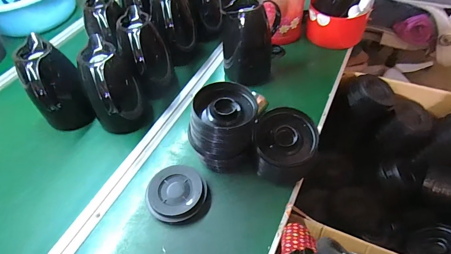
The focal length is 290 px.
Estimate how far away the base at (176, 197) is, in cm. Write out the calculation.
Endpoints: (145, 194), (207, 194)
Physical size ≈ 12.5 cm
Apparent size = 207 - 145 = 62 px
Distance from the camera = focal length * physical size / apparent size = 290 * 12.5 / 62 = 58.5 cm
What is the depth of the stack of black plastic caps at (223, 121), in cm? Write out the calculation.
Endpoints: (223, 81), (223, 172)
Physical size ≈ 18.7 cm
Apparent size = 172 - 81 = 91 px
Distance from the camera = focal length * physical size / apparent size = 290 * 18.7 / 91 = 59.6 cm
